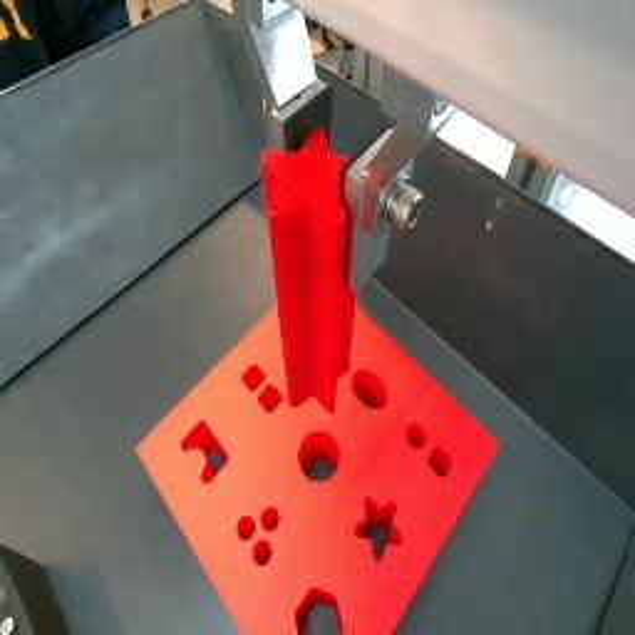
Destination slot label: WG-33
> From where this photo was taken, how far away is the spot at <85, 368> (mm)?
439 millimeters
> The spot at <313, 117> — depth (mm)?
132 millimeters
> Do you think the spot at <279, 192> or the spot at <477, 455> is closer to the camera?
the spot at <279, 192>
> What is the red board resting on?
The floor of a dark grey bin
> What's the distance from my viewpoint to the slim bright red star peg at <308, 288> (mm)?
140 millimeters
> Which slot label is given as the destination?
WG-33
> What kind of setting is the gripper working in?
A dark grey bin with raised sides
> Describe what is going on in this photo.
A metal gripper is holding a long red peg with a star-shaped cross-section upright. Below it, a red board with holes of various shapes, including round ones and a star, lies in a dark grey bin.
